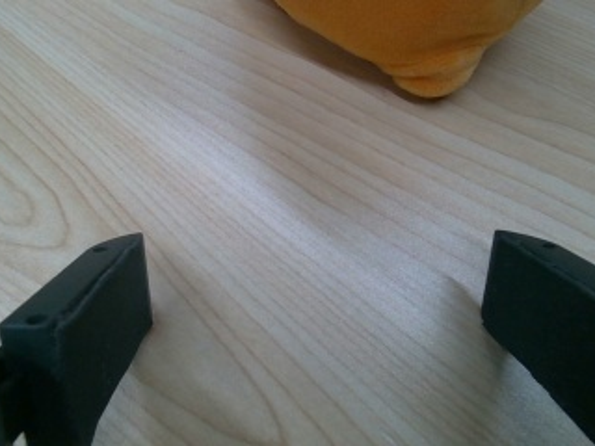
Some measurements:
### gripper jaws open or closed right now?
open, nothing between them

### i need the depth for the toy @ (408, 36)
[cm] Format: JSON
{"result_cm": 11.4}

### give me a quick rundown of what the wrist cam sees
Light wood-grain surface fills most of the view, with two dark gripper fingers at the lower left and right edges. A soft-looking orange fabric object, maybe a plush toy, is partly cut off at the top.

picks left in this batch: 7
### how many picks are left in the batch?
7 picks

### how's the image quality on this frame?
a bit soft and grainy, usable

